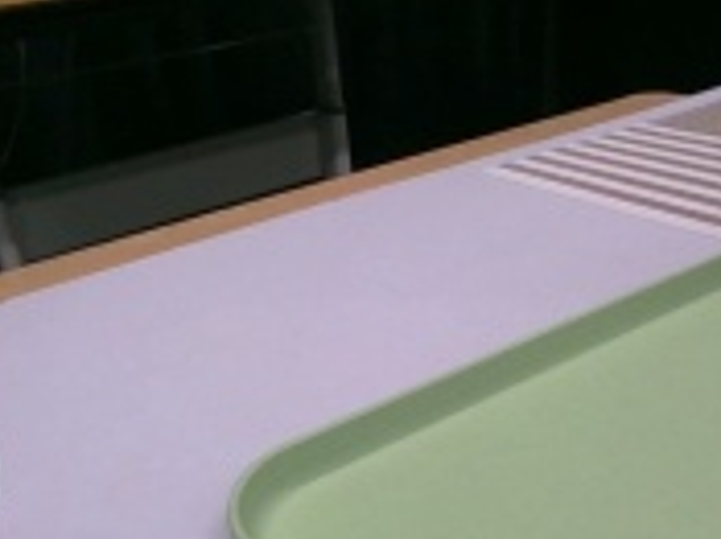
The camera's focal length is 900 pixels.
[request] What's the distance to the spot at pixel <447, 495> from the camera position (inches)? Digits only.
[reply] 10.6
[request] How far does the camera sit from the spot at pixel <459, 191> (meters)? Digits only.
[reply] 0.549
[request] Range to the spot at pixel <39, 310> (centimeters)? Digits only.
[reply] 44.5
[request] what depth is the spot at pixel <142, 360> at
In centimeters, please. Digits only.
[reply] 38.3
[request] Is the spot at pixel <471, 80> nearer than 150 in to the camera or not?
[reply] Yes
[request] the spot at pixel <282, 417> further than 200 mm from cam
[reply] Yes
